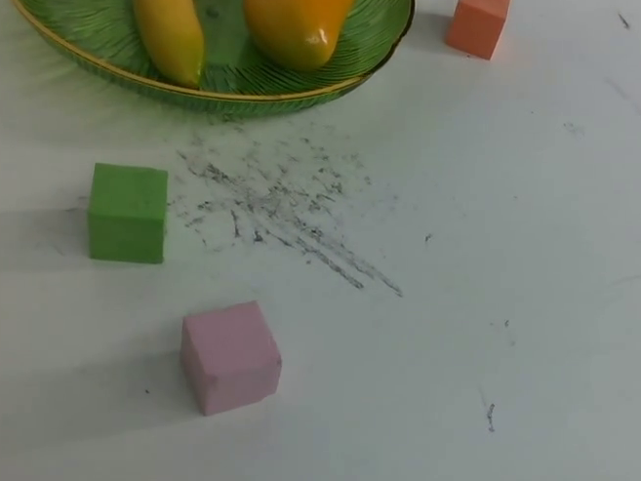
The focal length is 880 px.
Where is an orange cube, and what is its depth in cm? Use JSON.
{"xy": [481, 15], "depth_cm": 61.5}
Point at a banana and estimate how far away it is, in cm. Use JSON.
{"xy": [164, 10], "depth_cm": 50.8}
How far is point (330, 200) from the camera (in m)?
0.525
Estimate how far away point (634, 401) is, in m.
0.500
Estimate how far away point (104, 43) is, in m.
0.536
